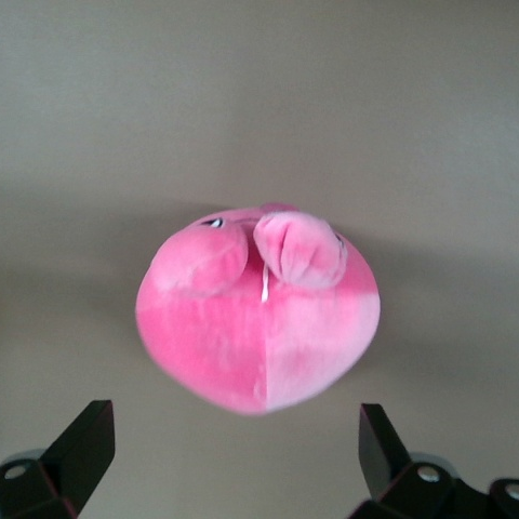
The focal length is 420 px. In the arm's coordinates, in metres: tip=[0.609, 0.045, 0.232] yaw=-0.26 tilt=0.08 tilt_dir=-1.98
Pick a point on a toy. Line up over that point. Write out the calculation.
Toy: at (257, 302)
Going straight down, the gripper lands at: (251, 327)
Error right in the image ≈ 0.004 m
Error up in the image ≈ 0.017 m
Image right, in the arm's axes = (cos(yaw), sin(yaw)) = (cos(-0.26), sin(-0.26)) = (0.966, -0.257)
Image up, in the arm's axes = (-sin(yaw), cos(yaw)) = (0.257, 0.966)
Move = error right × image right + error up × image up = 0.004 × (0.966, -0.257) + 0.017 × (0.257, 0.966) = (0.008, 0.015) m
New position = tip + move = (0.609, 0.045) + (0.008, 0.015) = (0.617, 0.060) m
Length of the move = √(0.008² + 0.015²) = 0.017 m
Lined up already (within 0.02 m)? 0.017 < 0.02, so yes
